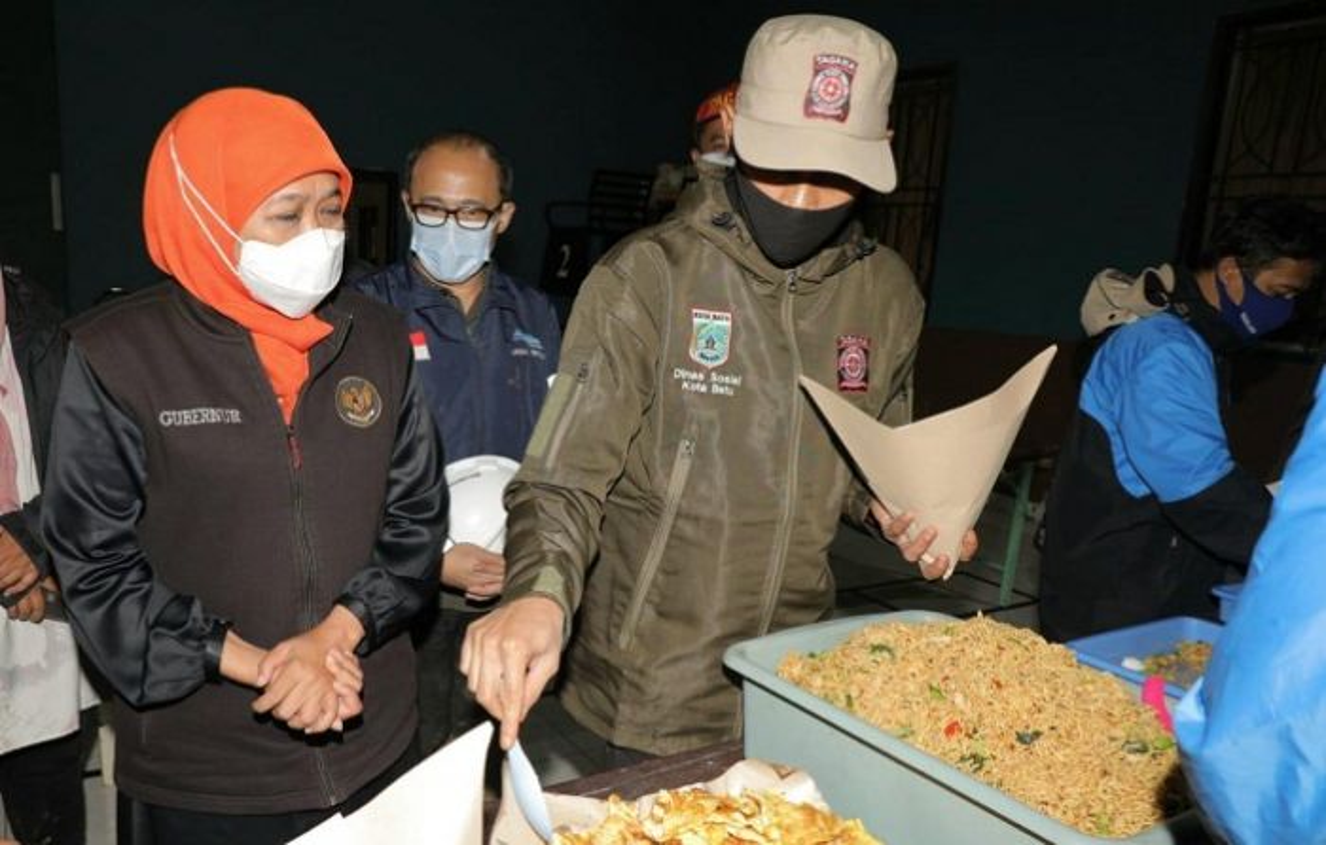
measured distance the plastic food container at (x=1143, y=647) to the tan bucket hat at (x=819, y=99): 0.86 metres
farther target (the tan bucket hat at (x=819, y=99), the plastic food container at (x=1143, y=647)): the plastic food container
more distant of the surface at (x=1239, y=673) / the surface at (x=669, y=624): the surface at (x=669, y=624)
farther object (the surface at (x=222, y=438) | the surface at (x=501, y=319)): the surface at (x=501, y=319)
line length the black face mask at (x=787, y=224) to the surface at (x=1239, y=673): 0.86 metres
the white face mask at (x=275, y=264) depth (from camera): 1.60 metres
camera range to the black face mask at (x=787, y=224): 1.54 metres
